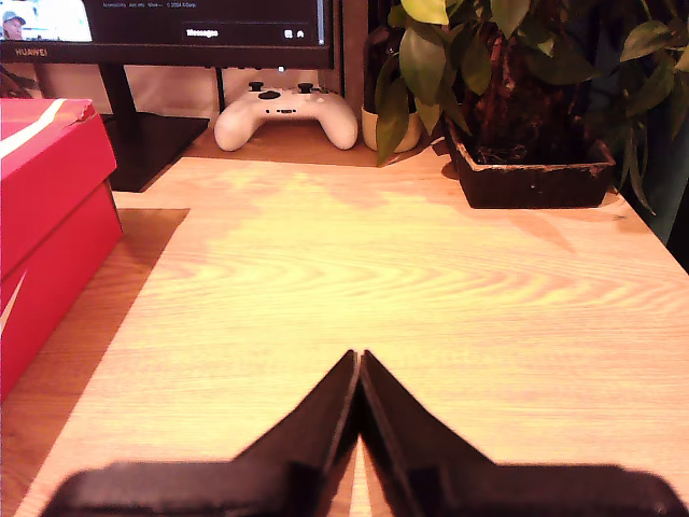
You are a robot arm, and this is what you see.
### Which is the far one, point (142, 107) or point (176, 453)?
Point (142, 107)

### Which is the far one, point (162, 425) or point (103, 294)?
Point (103, 294)

### Which is the far one, point (15, 361) or point (81, 59)?
Point (81, 59)

### How much distance lies between point (15, 361) and point (103, 294), point to point?
Approximately 79 millimetres

